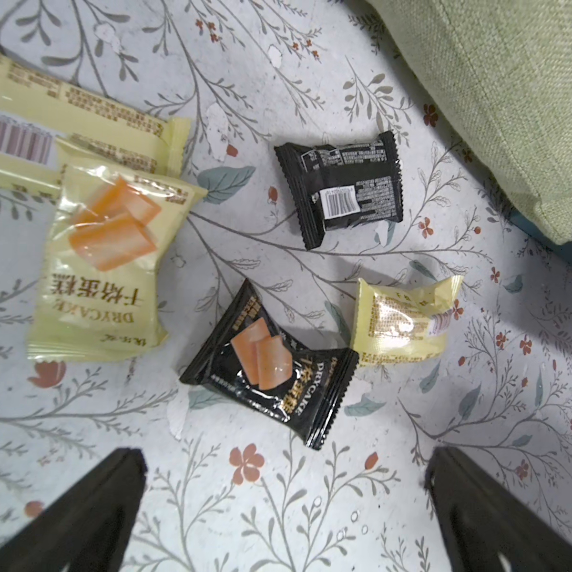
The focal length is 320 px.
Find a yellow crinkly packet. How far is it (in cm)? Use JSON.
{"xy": [401, 318], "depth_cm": 17.5}
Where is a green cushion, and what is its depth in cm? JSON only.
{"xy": [525, 70], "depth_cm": 15.0}
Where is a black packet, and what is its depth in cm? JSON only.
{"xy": [343, 181], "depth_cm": 17.5}
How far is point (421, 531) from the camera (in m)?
0.211
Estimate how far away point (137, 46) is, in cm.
14.7
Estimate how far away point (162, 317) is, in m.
0.147
